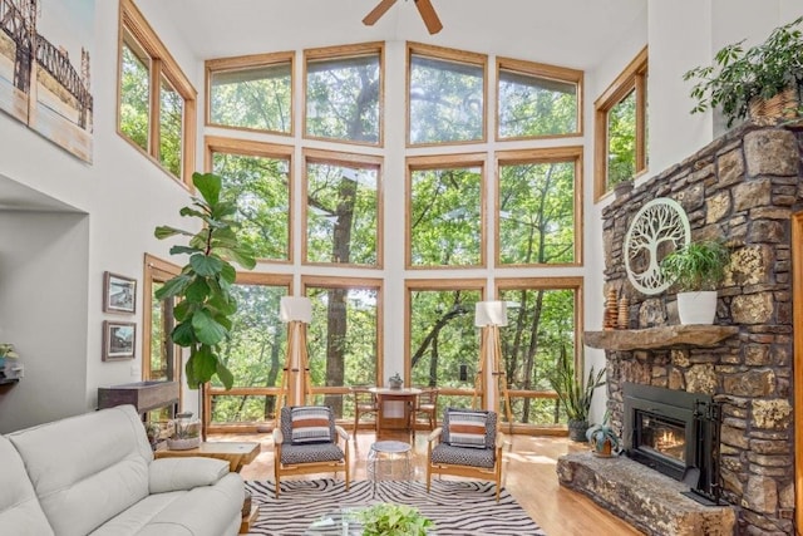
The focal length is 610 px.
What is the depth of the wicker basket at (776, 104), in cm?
410.9
